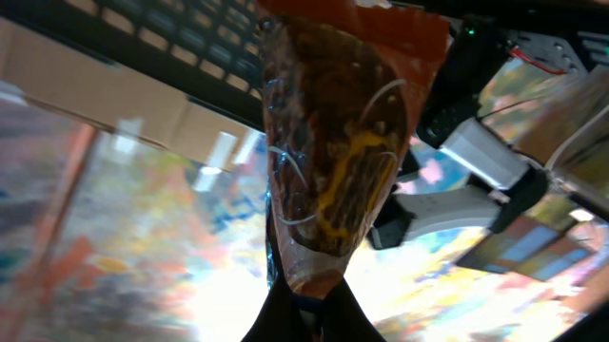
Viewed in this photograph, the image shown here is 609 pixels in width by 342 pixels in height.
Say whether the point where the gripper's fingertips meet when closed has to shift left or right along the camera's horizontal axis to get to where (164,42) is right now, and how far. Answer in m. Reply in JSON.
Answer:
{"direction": "left", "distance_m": 0.156}

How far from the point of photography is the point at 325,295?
73 millimetres

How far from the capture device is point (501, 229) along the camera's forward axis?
0.506m

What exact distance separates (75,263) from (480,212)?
1.183 m

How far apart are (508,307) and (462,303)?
0.675 meters

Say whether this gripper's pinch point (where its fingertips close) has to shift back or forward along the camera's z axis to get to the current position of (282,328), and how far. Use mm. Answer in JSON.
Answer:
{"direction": "back", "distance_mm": 35}

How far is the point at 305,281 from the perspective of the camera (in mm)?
72

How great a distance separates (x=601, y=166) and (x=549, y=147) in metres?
0.240

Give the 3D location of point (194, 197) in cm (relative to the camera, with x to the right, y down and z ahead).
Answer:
(-35.1, 9.0, 101.1)

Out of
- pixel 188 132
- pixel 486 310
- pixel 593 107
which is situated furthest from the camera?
pixel 486 310

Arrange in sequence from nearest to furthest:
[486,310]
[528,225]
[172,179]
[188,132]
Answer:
[188,132], [172,179], [528,225], [486,310]

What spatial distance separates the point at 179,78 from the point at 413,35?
356 mm

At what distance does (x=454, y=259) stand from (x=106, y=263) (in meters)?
1.757

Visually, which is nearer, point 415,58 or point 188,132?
point 415,58

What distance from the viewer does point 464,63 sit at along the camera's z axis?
1.122 feet

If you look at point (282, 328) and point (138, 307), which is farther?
point (138, 307)

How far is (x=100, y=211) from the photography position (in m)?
0.940

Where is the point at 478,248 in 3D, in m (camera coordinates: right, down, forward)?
(0.919, 0.411, 1.596)

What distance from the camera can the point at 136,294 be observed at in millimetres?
1157

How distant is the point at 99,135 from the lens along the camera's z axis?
82.0 cm

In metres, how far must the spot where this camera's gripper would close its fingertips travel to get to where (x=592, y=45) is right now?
0.318

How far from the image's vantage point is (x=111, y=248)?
3.346 feet

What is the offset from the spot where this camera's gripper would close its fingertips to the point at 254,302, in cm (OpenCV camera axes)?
(-21.3, 56.7, 129.6)

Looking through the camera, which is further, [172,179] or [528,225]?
[528,225]

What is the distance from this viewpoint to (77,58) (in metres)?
0.701

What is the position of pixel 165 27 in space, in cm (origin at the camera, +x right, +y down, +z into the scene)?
(-15.3, -16.0, 34.3)

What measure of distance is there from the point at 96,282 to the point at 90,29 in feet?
3.488
